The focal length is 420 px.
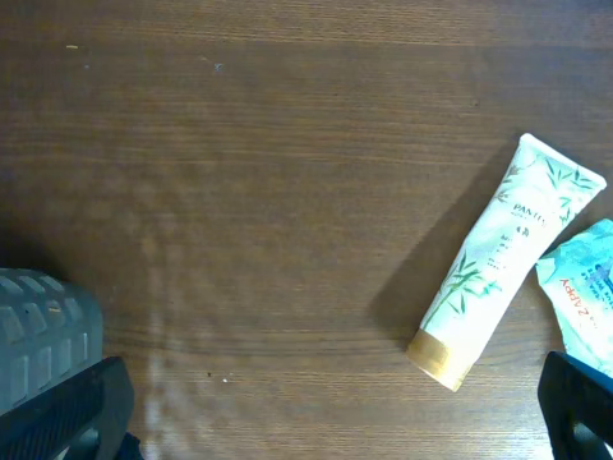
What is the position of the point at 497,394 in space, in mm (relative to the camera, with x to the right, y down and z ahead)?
(163, 140, 339)

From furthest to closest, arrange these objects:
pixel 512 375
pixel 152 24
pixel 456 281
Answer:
pixel 152 24
pixel 512 375
pixel 456 281

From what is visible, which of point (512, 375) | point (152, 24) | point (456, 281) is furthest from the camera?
point (152, 24)

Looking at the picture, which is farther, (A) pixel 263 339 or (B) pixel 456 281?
(A) pixel 263 339

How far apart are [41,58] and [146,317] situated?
0.797 feet

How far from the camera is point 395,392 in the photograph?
0.345 meters

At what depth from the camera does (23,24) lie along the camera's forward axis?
0.378 m

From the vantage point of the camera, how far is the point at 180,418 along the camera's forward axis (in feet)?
1.173

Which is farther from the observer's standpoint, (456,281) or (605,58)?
(605,58)

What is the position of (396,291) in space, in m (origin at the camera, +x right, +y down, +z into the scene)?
(0.077, 0.053, 0.348)

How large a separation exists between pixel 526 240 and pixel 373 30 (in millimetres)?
220

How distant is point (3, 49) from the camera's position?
1.242 ft

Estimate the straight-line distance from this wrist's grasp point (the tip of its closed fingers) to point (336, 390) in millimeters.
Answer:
274

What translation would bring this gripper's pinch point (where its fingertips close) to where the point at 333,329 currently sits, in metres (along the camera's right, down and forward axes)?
(0.017, 0.050, 0.256)

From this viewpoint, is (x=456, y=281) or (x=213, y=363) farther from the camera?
(x=213, y=363)

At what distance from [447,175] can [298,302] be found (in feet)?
0.549

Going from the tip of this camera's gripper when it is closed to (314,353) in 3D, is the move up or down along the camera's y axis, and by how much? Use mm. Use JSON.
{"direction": "down", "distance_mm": 70}

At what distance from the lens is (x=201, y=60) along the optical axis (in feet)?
1.203

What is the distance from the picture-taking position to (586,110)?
1.120 ft

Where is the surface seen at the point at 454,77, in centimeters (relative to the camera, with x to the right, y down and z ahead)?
(12.8, -13.3, 35.1)

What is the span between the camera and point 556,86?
0.344 m

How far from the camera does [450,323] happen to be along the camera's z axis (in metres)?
0.305

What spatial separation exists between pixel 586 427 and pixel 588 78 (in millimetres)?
374

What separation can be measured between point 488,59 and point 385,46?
0.299 ft

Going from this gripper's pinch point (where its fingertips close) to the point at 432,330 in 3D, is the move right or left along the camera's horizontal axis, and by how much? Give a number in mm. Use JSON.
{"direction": "right", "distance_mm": 90}

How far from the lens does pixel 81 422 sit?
0.274 feet

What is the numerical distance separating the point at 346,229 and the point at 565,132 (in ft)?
0.683
